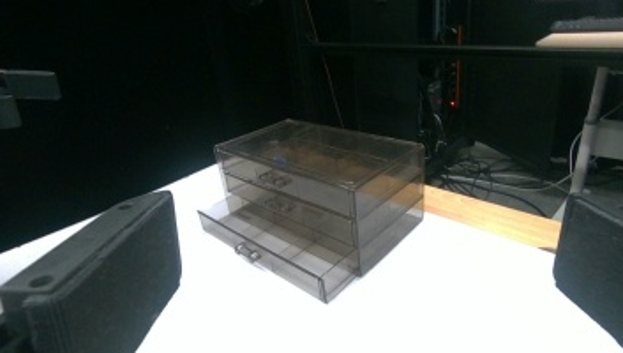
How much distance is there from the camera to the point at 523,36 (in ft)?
5.413

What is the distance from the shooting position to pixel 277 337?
339 millimetres

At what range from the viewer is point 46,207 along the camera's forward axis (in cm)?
92.6

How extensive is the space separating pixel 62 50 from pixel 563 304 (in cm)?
105.5

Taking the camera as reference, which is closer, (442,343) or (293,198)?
(442,343)

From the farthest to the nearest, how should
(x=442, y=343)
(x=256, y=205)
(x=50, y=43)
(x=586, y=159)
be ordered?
(x=586, y=159)
(x=50, y=43)
(x=256, y=205)
(x=442, y=343)

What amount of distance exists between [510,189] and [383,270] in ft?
5.521

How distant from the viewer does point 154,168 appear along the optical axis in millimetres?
1099

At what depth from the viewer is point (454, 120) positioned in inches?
85.01

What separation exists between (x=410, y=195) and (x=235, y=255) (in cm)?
21.7

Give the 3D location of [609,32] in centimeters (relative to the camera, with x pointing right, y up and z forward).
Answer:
(89.8, 43.3, 112.1)

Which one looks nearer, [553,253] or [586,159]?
[553,253]

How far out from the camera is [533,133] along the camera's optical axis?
1710 millimetres

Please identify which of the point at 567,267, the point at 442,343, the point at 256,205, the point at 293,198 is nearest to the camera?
the point at 567,267

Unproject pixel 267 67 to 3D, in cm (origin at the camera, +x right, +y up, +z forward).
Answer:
(-15.1, 37.4, 132.8)

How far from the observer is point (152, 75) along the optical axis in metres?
1.049

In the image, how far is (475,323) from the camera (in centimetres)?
32.8

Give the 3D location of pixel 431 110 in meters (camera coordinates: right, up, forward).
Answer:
(0.615, 0.338, 1.943)

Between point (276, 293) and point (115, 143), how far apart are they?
808mm

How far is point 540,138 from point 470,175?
1.334ft

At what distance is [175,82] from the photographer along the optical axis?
43.26 inches

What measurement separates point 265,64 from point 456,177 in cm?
121.3

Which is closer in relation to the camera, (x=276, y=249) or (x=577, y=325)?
(x=577, y=325)
